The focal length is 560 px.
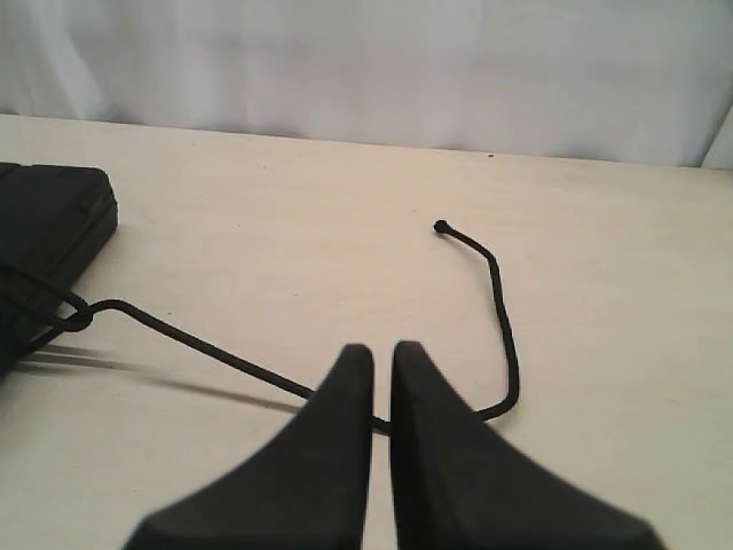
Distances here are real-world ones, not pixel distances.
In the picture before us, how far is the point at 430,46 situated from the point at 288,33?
0.538 ft

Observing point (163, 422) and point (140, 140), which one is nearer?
point (163, 422)

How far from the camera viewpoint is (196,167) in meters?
0.625

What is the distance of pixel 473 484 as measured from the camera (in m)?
0.065

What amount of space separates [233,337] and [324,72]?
39.2 cm

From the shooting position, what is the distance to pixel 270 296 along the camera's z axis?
44.7cm

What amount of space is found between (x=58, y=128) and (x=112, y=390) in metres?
0.448

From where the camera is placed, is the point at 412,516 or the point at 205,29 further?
the point at 205,29

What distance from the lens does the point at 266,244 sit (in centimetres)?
51.0

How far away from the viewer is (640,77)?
0.669 metres

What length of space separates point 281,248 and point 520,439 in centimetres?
26.2

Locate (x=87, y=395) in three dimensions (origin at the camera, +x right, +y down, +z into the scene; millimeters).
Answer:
(-170, 88, 349)

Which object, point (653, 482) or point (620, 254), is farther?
point (620, 254)

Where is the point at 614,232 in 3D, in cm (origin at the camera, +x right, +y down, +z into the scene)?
(25.5, -2.1, 58.1)

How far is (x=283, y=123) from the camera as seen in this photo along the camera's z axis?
28.37 inches

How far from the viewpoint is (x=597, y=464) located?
33.5cm

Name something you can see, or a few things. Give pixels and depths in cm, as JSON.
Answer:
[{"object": "white curtain", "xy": [367, 69], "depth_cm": 67.3}]

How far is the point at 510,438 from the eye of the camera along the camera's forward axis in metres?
0.346
